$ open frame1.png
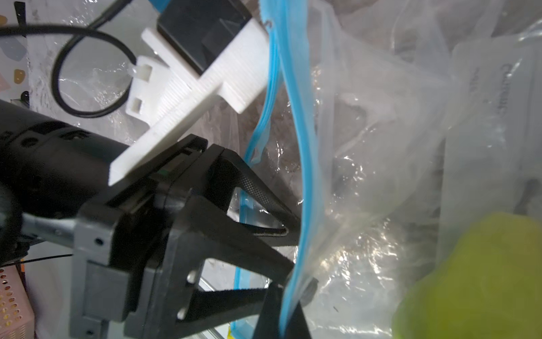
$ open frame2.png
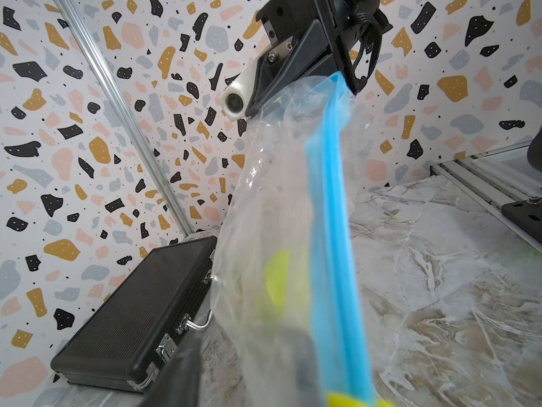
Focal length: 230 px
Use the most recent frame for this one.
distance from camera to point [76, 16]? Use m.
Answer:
Approx. 0.545 meters.
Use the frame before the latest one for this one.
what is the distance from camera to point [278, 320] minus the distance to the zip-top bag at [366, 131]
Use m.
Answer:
Approx. -0.059 meters.
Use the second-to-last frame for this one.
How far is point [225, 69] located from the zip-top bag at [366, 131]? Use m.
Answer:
Approx. 0.088 meters.
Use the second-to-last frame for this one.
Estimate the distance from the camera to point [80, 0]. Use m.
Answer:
Approx. 0.281 meters.
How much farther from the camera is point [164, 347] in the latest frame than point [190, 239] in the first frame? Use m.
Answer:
0.227 meters.
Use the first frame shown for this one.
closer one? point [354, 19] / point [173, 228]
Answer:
Point [173, 228].
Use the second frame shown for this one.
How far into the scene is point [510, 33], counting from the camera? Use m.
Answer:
Approx. 0.477 meters.
